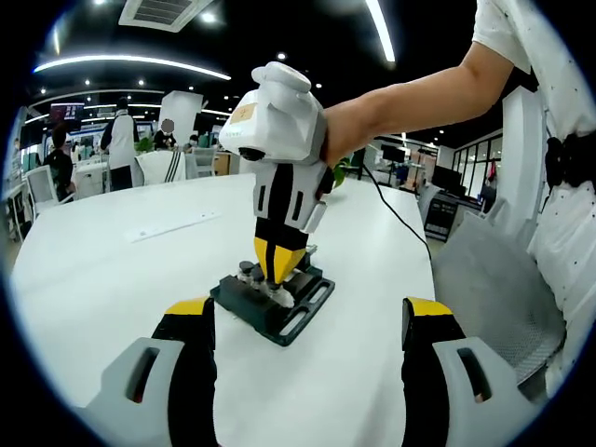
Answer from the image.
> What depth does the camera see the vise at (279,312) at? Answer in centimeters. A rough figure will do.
21
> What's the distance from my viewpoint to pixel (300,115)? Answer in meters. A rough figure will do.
0.14
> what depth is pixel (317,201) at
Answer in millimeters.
176
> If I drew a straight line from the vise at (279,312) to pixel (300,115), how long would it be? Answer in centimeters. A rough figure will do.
20
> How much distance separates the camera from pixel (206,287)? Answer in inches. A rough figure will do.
10
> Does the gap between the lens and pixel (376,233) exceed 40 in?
nope
